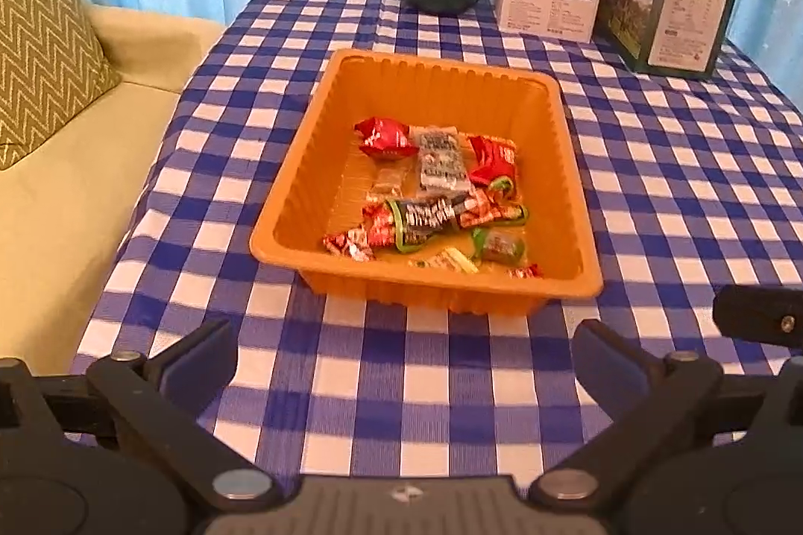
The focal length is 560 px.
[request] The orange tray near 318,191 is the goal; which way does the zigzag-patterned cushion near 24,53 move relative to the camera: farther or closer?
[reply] Closer
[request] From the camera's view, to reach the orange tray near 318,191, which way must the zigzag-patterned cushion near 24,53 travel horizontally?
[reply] Right
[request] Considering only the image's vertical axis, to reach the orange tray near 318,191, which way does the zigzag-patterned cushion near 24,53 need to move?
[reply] Down
